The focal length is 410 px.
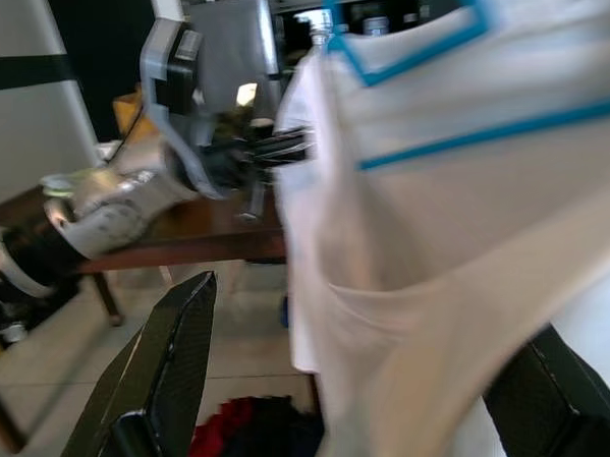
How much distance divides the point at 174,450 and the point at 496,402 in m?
0.065

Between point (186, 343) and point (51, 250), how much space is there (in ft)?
0.918

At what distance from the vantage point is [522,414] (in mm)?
78

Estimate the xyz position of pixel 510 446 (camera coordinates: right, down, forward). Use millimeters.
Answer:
(40, 42, 80)

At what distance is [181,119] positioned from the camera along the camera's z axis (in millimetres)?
274

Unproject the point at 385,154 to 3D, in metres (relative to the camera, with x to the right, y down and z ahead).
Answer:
(0.045, -0.042, 0.232)

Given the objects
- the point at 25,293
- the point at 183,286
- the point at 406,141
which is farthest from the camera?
the point at 25,293

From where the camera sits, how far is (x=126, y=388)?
0.229 feet

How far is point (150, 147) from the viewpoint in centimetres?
30.8

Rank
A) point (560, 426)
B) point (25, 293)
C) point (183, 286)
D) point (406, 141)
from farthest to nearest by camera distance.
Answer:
point (25, 293), point (406, 141), point (183, 286), point (560, 426)

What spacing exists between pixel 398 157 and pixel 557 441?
0.174 metres

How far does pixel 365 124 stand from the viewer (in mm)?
237

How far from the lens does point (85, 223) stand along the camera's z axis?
31.0cm

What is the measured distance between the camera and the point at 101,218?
1.021 ft

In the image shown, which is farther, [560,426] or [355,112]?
[355,112]

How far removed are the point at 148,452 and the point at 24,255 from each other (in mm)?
296

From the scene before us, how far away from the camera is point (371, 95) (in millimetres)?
233

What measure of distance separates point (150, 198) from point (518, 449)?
0.296m

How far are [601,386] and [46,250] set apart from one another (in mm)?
341

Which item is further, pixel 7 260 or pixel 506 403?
pixel 7 260

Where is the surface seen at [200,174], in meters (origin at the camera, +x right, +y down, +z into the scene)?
(-0.077, -0.040, 0.300)

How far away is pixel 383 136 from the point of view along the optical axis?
23.1cm
